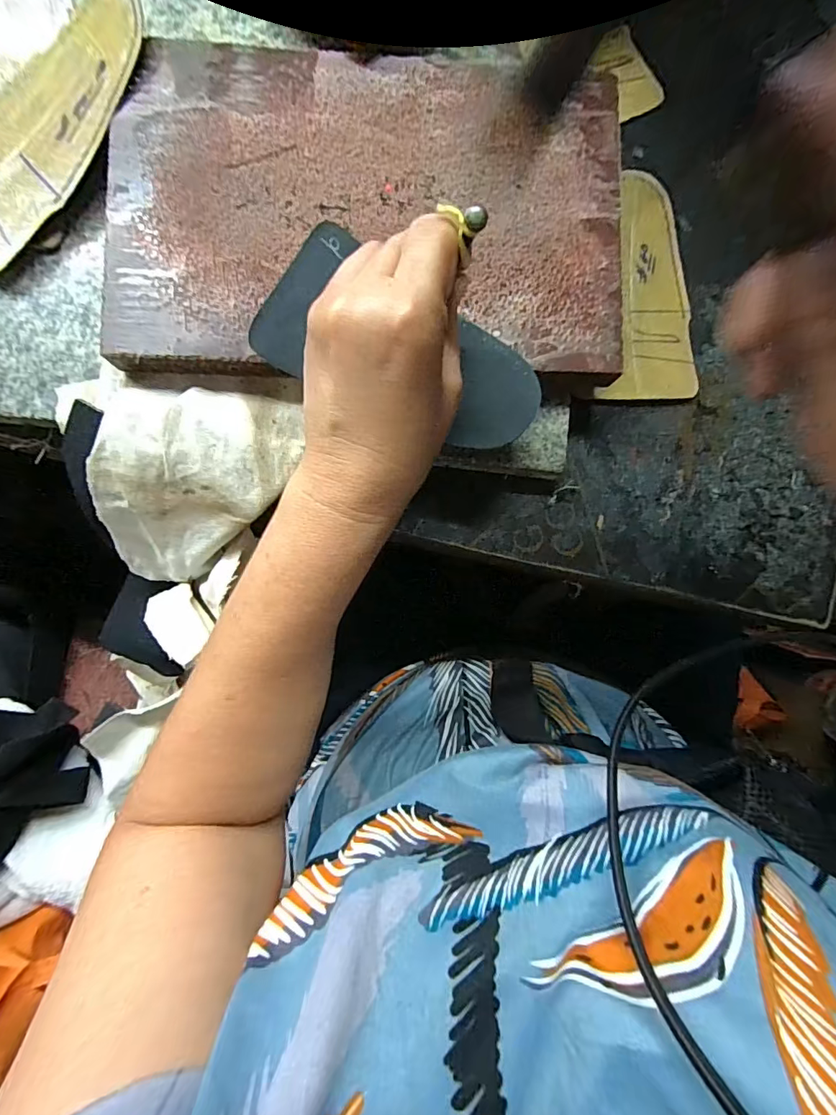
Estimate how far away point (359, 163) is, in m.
0.244
